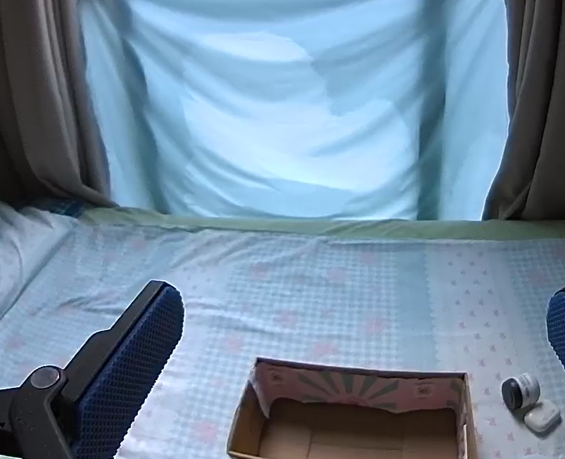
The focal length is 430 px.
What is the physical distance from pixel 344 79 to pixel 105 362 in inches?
44.68

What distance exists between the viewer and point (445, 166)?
1.19 meters

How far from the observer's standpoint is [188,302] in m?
0.92

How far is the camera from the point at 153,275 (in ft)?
3.28

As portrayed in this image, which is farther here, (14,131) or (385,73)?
(14,131)

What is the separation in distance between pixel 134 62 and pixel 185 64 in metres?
0.19

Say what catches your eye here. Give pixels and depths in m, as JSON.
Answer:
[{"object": "bed", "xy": [340, 296], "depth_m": 0.876}]

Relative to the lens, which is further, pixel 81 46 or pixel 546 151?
pixel 81 46

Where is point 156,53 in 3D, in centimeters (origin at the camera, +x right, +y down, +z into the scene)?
(-40.4, -51.4, 121.2)

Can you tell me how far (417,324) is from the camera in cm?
77.8

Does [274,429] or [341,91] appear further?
[341,91]

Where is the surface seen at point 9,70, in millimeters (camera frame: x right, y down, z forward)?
(-835, -414, 1037)

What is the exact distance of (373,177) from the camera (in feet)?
4.16

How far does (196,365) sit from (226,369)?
0.199 ft

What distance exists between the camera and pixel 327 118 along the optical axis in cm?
119.3

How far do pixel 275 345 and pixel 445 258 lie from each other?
423mm

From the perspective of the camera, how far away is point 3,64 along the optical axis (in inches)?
41.61

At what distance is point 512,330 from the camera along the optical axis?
27.96 inches
